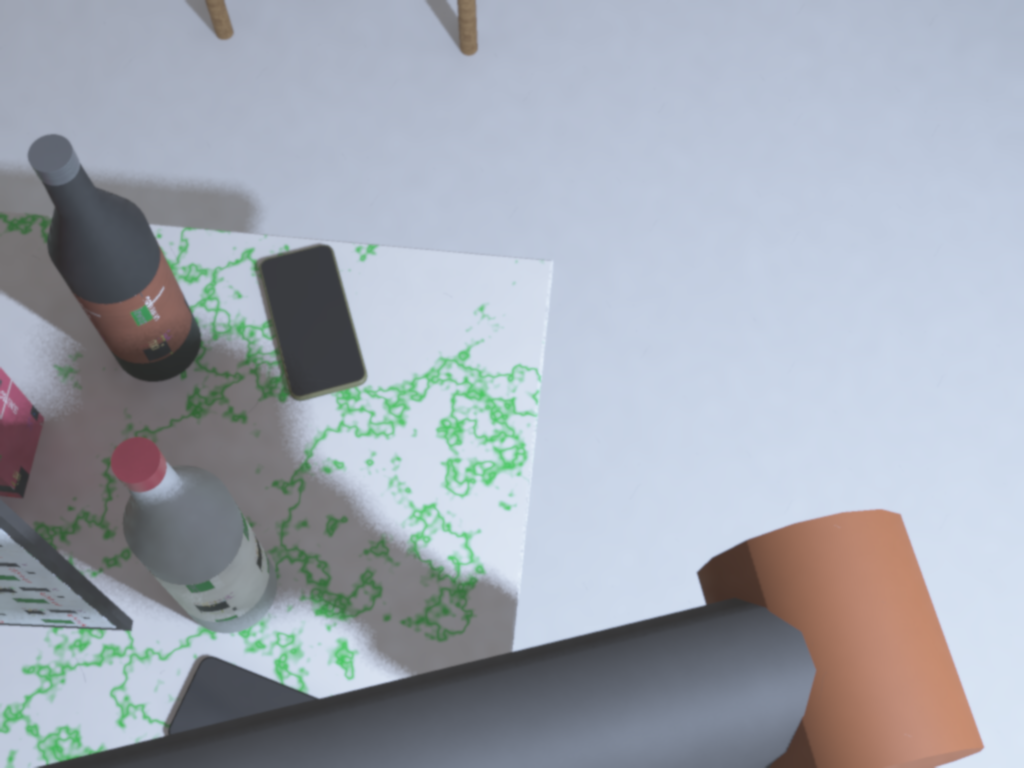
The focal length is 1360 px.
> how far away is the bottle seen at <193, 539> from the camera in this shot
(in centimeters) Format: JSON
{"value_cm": 90.2}
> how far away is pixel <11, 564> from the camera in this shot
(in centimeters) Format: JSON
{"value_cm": 84.7}
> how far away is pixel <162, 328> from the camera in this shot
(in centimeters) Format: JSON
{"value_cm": 110.1}
